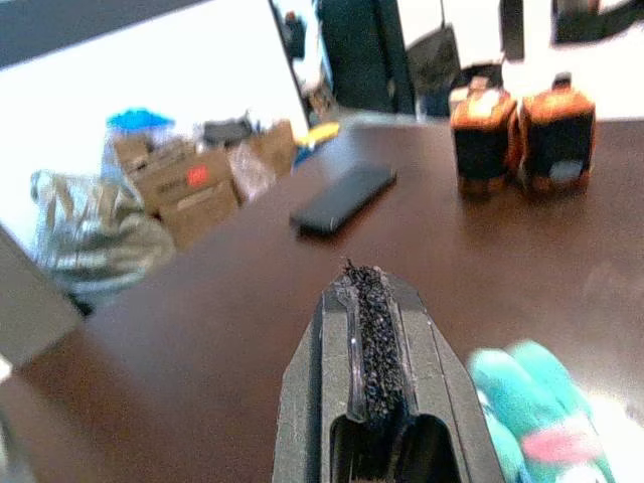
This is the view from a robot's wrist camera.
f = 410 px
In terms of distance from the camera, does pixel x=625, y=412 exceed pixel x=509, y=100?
no
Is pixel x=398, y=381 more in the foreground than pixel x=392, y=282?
yes
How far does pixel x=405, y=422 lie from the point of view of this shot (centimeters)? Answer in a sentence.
The distance from the camera to pixel x=405, y=422 is 7 cm.
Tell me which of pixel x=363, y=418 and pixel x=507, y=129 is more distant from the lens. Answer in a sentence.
When pixel x=363, y=418 and pixel x=507, y=129 are compared by camera distance, the farther is pixel x=507, y=129.
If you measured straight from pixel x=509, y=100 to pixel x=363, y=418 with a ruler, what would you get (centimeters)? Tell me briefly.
Straight-line distance, pixel x=509, y=100 to pixel x=363, y=418: 43 cm.
